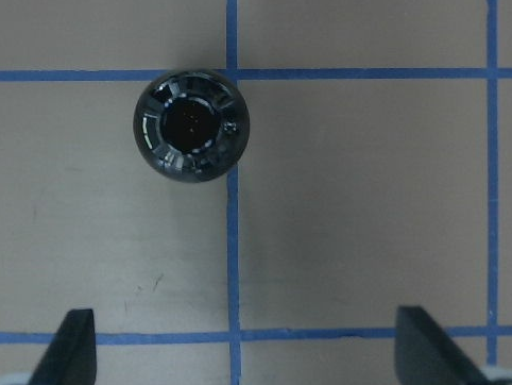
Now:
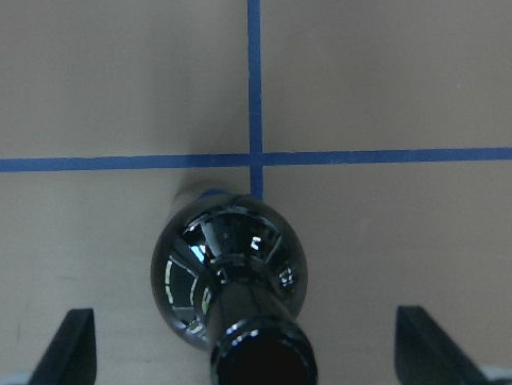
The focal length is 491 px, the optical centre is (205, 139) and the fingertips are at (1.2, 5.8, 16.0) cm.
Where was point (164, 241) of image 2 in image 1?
[139, 104]
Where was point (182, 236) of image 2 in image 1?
[153, 96]
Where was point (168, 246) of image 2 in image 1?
[143, 106]
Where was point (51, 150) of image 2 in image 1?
[61, 64]
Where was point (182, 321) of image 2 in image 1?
[160, 159]
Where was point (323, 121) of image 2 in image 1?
[289, 43]
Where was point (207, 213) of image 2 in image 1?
[175, 76]
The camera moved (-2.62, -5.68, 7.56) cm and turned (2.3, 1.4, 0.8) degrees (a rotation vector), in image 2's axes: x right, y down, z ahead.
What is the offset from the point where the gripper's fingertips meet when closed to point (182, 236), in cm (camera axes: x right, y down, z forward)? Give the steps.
Same point in image 1: (153, 96)
Lens distortion: small
Without the rotation = (153, 96) rotated by (-2.3, -1.4, -0.8) degrees = (141, 117)
Parallax in y = 117 - 236 = -119 px
Pixels from centre = 117 - 139 = -22 px
Depth = (focal length · move down - pixels from centre · move ahead) / parallax = (491 · (-5.68) - (-22) · 7.56) / (-119) = (-2788.88 - (-166.32)) / (-119) = -2622.56 / (-119) = 22.0 cm
Right of the camera = (x - centre x) · depth / focal length = (182 - 205) · 22.0 / 491 = -1.0 cm
Down from the camera = (y - centre y) · depth / focal length = (236 - 139) · 22.0 / 491 = 4.3 cm
Offset = (right, down, depth) - fingertips = (-1.0, 4.3, 22.0) - (1.2, 5.8, 16.0) = (-2.2, -1.5, 6.0) cm
Between the fingers? no
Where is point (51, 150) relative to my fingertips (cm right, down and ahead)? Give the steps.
Same point in image 1: (61, 64)
Lens distortion: small
Without the rotation = (61, 64) rotated by (-2.3, -1.4, -0.8) degrees = (48, 86)
Parallax in y = 86 - 150 = -64 px
Pixels from centre = 86 - 139 = -53 px
Depth = (focal length · move down - pixels from centre · move ahead) / parallax = (491 · (-5.68) - (-53) · 7.56) / (-64) = (-2788.88 - (-400.68)) / (-64) = -2388.2 / (-64) = 37.3 cm
Right of the camera = (x - centre x) · depth / focal length = (51 - 205) · 37.3 / 491 = -11.7 cm
Down from the camera = (y - centre y) · depth / focal length = (150 - 139) · 37.3 / 491 = 0.8 cm
Offset = (right, down, depth) - fingertips = (-11.7, 0.8, 37.3) - (1.2, 5.8, 16.0) = (-12.9, -5.0, 21.3) cm
Between the fingers? no
